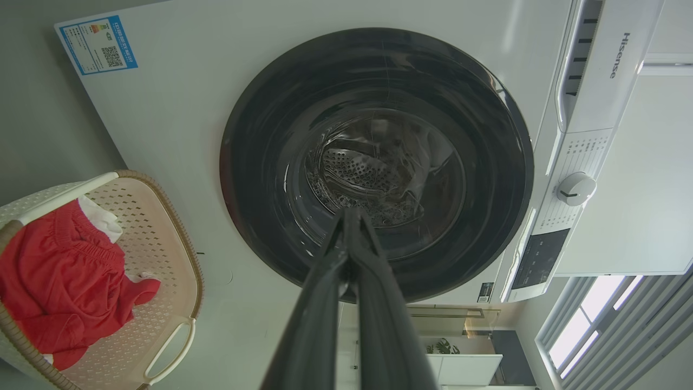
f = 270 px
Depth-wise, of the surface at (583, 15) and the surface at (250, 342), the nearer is the surface at (583, 15).
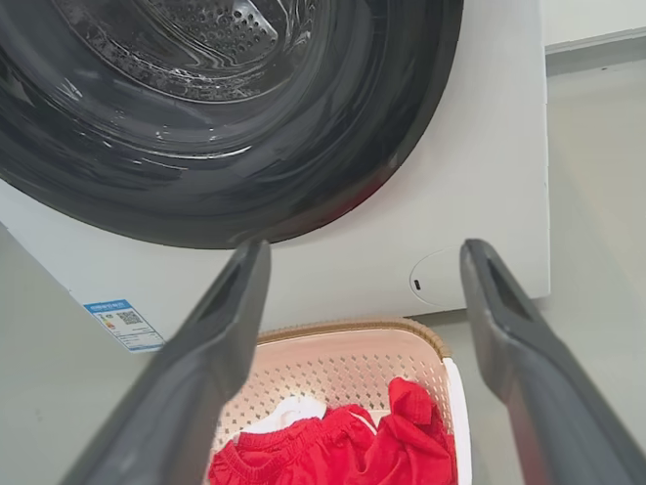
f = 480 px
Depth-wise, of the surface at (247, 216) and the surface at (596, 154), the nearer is the surface at (247, 216).
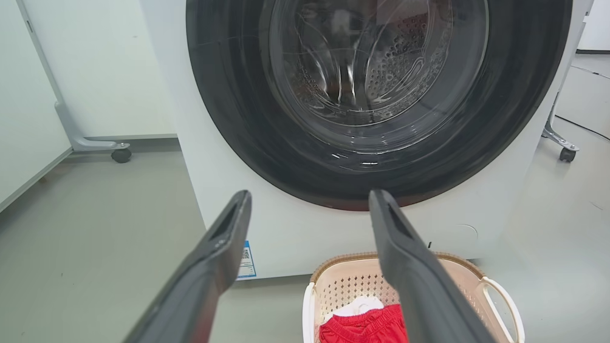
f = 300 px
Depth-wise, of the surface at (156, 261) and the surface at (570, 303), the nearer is the surface at (570, 303).
